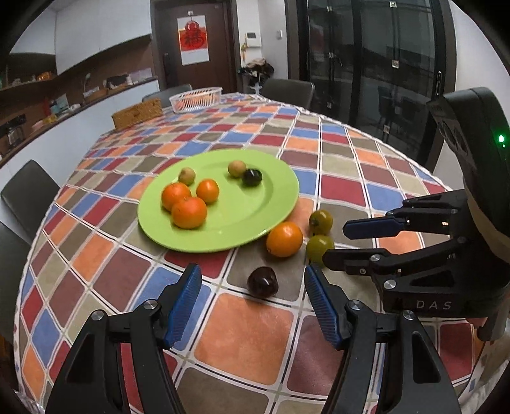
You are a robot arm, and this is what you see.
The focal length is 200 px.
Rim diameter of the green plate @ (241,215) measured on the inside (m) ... 0.197
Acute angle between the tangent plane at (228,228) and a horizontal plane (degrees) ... 22
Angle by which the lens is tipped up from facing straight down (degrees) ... 49
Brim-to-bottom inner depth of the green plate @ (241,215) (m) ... 0.016
